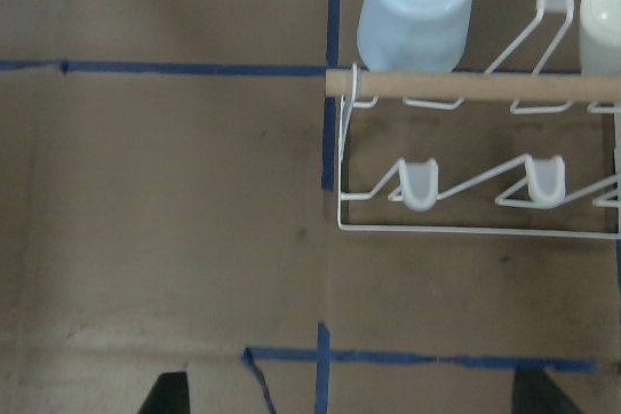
Prompt: How far am I from the white IKEA cup at x=416, y=7, measured at the fingertips?
Response: 22.1 centimetres away.

